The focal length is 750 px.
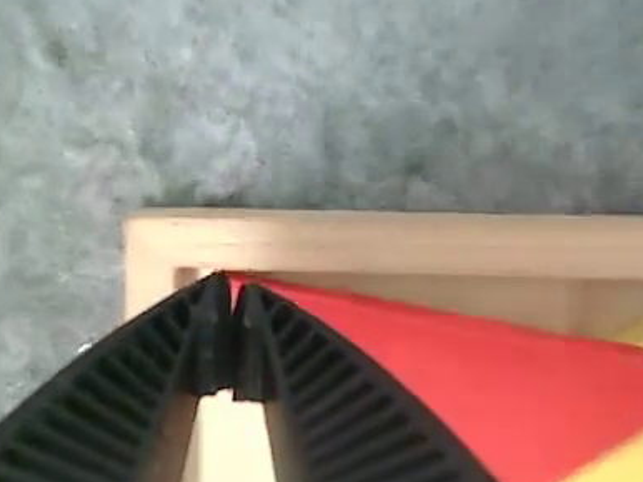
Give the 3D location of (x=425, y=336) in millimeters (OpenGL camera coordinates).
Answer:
(19, -17, -139)

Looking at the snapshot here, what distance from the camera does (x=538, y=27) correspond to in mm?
137

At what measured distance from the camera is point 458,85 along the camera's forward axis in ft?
0.460

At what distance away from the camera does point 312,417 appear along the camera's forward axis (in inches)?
3.86

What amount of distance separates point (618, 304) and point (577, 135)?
0.034 meters

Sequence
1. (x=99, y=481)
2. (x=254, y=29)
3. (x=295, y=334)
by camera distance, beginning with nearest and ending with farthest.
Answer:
(x=99, y=481), (x=295, y=334), (x=254, y=29)

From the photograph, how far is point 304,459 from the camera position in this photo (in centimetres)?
9.2

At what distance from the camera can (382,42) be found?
13.7 centimetres

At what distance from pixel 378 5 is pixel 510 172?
4.1 cm

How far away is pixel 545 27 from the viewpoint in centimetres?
13.7

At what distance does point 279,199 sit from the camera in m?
0.146

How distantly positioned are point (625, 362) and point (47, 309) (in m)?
0.112

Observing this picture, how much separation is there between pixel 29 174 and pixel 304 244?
0.055m

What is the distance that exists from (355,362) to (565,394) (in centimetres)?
5.5

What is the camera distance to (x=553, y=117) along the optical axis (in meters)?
0.142

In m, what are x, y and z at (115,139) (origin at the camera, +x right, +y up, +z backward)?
(-0.040, 0.019, -0.142)

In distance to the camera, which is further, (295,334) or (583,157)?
(583,157)

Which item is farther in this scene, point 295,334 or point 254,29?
point 254,29

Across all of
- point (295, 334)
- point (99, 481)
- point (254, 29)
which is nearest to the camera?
point (99, 481)

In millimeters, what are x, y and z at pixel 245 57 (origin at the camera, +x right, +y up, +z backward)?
(-14, 34, -138)

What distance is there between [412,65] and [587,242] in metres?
0.046

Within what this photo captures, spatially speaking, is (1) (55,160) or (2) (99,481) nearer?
(2) (99,481)

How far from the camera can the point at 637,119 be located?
143 mm
